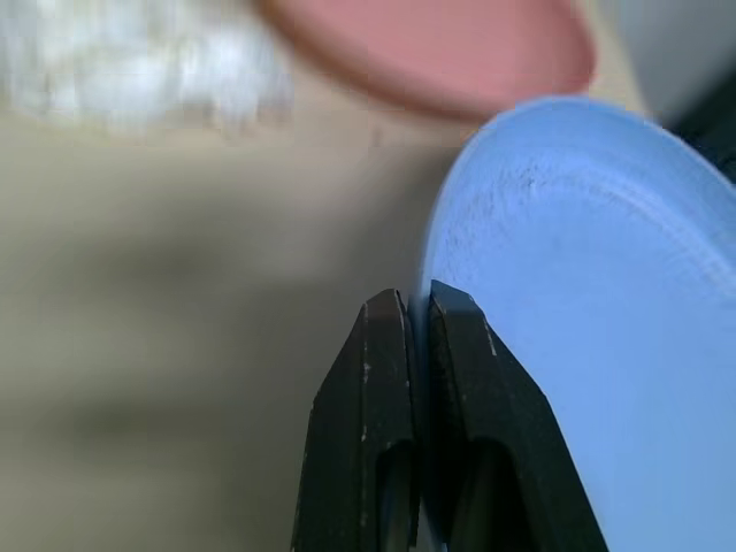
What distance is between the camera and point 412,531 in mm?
61

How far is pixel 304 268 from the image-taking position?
0.472 feet

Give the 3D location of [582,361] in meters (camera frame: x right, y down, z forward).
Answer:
(0.065, 0.026, 0.135)

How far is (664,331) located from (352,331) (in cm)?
14.0

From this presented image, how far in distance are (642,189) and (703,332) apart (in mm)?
60

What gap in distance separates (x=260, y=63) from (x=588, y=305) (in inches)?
5.42

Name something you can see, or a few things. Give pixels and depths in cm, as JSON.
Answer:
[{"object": "blue plate", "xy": [597, 312], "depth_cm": 14.8}]

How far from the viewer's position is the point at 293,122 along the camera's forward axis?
0.574 feet

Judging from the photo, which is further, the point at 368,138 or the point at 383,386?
the point at 368,138

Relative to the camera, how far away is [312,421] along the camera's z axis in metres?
0.06

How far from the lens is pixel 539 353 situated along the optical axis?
5.04 inches

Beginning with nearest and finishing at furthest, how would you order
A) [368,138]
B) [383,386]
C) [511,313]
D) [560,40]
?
[383,386]
[511,313]
[368,138]
[560,40]

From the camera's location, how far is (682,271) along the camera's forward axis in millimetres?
181

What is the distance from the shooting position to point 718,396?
16.2 cm

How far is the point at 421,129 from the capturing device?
198mm

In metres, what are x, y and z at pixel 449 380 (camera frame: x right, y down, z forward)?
(0.013, 0.015, 0.067)

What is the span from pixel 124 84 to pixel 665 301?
203 millimetres
